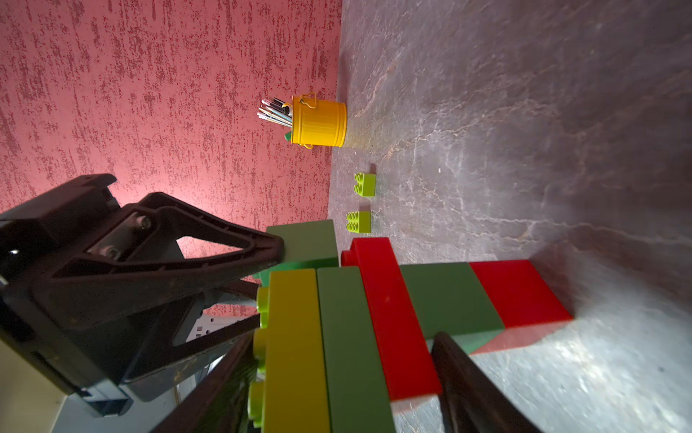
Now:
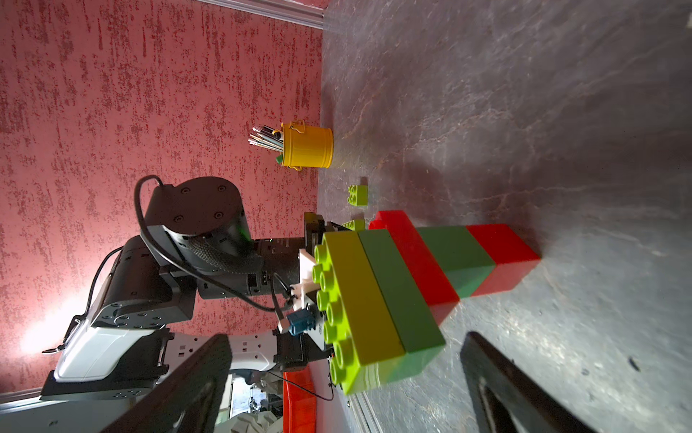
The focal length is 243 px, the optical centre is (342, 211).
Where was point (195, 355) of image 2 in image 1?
on the gripper
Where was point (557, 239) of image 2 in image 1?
[602, 302]
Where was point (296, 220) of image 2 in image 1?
[308, 199]
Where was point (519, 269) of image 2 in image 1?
[539, 330]
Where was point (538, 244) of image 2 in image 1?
[571, 300]
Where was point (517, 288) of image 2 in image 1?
[535, 347]
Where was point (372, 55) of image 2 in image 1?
[390, 18]
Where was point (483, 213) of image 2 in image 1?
[502, 239]
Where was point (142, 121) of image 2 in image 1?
[155, 89]
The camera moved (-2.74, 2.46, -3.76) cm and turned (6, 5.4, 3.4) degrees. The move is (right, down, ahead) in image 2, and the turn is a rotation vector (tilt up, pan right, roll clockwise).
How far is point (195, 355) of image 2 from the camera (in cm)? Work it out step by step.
Same point in image 1: it moves with the camera, so can't triangulate
Depth ≈ 7.8 cm
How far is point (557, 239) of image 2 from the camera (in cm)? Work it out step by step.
Same point in image 1: (602, 302)
Lens distortion: small
Without the rotation = (602, 302) rotated by (-6, -5.4, -3.4) degrees = (571, 308)
Shift in y = 308 − 239 = 69 px
Pixels from centre = 308 − 211 = 97 px
Depth = (focal length × move down − pixels from centre × move ahead) ÷ shift = (243 × 2.46 − 97 × (-3.76)) ÷ 69 = (597.78 − (-364.72)) ÷ 69 = 962.5 ÷ 69 = 13.9 cm
